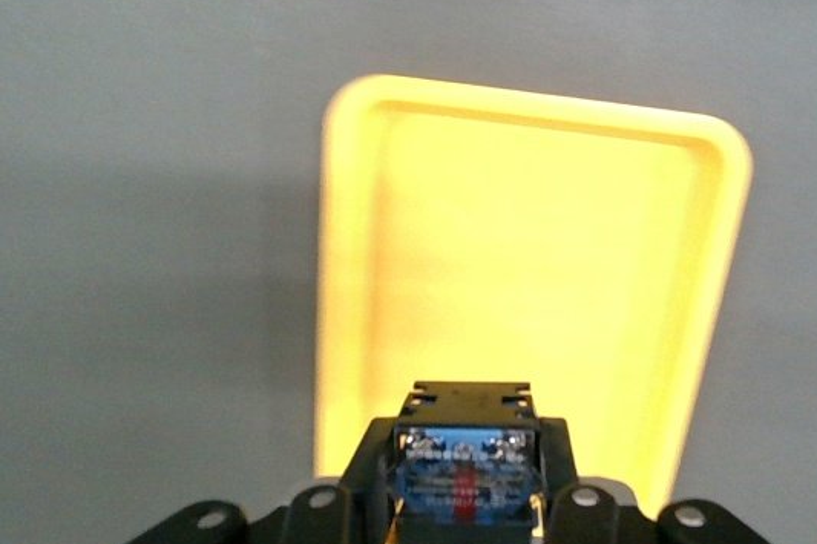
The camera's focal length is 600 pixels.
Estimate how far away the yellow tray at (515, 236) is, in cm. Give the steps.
Actual size ≈ 27.0 cm
Edge pixels: (319, 270), (715, 318)
Size in pixels = √((715 - 319)² + (318 - 270)²) = 399 px
Distance = focal length × actual size / size in pixels = 600 × 27.0 / 399 = 40.6 cm
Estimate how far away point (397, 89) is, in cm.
35.9
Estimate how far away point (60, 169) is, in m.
0.397
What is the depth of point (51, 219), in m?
0.408
